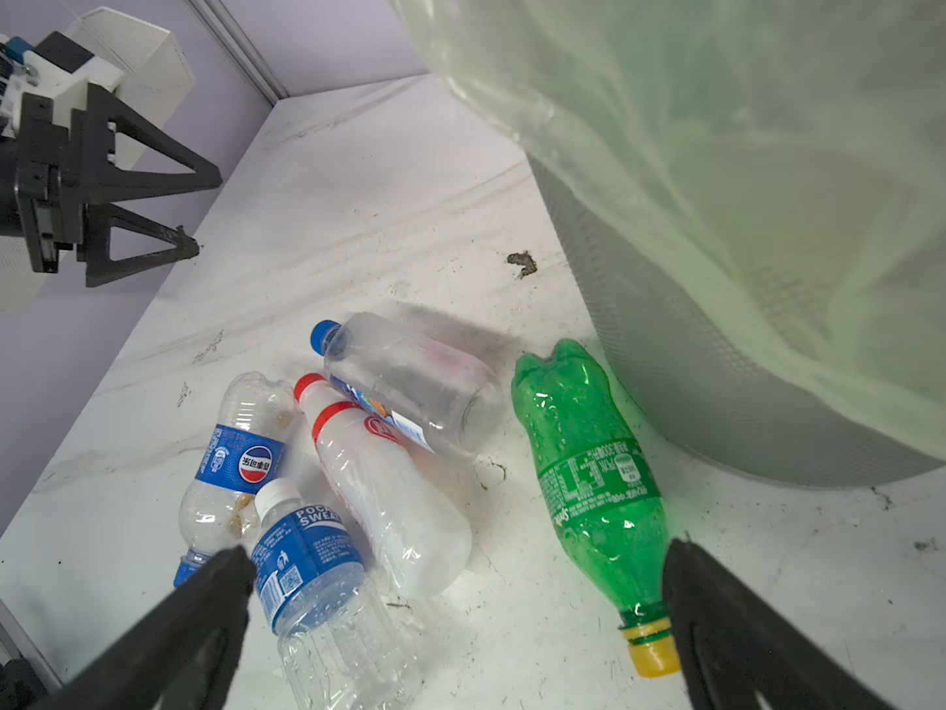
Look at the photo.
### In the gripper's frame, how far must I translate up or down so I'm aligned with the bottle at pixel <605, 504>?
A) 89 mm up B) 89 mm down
B

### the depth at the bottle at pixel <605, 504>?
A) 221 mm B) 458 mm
A

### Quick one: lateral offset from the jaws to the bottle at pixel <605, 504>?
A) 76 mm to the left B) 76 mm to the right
B

